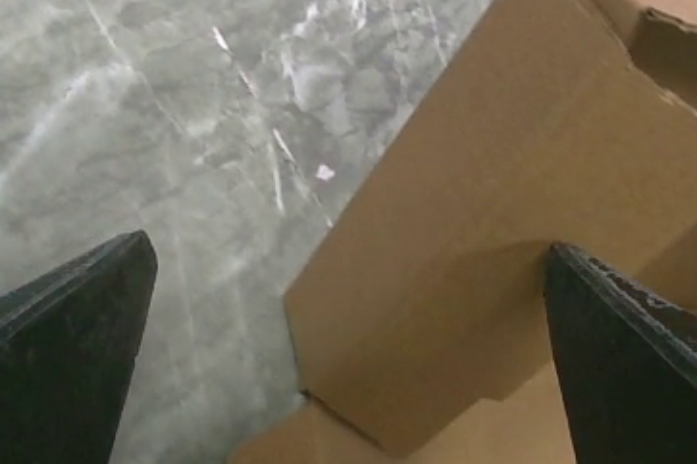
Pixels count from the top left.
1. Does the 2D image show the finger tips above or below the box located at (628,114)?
In the 2D image, the finger tips are below the box located at (628,114).
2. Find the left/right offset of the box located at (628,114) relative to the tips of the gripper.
The left-right offset of the box located at (628,114) with respect to the end effector is 5.0 centimetres right.
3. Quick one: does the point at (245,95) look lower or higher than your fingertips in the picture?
In the picture, the point at (245,95) appears higher than the fingertips.
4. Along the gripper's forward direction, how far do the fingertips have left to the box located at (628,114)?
In the gripper's forward direction, the gap from the tips to the box located at (628,114) measures 1.0 centimetres.
